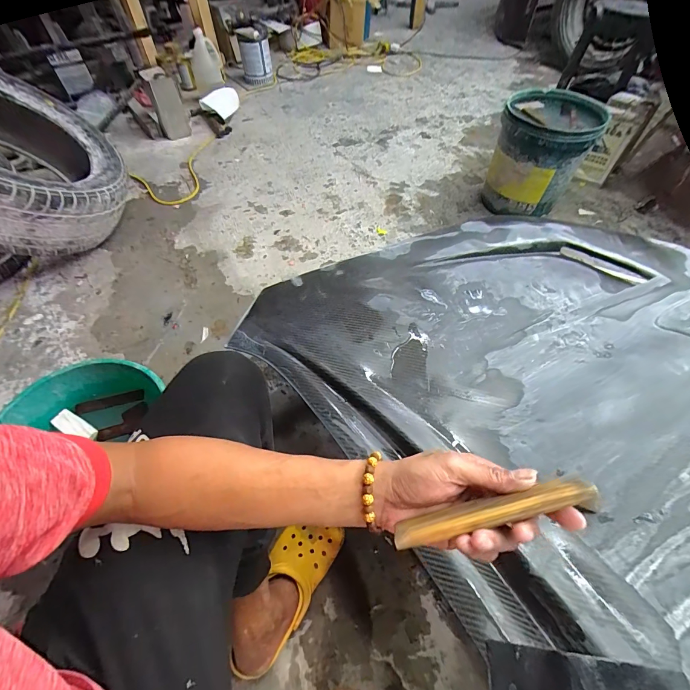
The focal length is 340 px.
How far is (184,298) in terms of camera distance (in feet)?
3.423

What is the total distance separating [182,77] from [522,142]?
1.752m

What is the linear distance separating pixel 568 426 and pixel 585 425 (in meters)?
0.020

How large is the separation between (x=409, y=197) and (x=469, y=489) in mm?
1251

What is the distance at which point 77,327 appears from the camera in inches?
38.42

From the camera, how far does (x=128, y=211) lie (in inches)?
48.88

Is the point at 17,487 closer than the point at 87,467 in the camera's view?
Yes

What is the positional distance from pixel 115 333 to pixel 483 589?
103.2cm

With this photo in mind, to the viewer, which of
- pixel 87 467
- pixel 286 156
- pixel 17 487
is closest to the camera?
pixel 17 487

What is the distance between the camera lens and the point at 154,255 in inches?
45.50

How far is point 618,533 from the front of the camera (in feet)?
1.283

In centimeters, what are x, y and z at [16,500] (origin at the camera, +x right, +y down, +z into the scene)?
(-20.8, 9.9, 21.8)

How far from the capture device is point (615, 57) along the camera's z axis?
182.8 centimetres

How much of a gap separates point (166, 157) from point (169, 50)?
28.90 inches

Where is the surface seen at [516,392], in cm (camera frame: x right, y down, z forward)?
(25.1, 6.9, 50.3)

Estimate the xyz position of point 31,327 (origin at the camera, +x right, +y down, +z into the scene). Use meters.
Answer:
(-0.884, -0.049, 0.972)

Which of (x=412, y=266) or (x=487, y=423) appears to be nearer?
(x=487, y=423)

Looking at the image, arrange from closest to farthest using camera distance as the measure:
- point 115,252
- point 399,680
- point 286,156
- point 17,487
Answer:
point 17,487 → point 399,680 → point 115,252 → point 286,156

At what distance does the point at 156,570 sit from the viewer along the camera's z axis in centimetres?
34.8

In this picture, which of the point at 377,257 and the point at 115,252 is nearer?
the point at 377,257

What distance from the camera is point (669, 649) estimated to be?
1.109ft

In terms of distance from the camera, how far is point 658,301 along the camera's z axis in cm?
59.3

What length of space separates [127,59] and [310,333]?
2069 mm
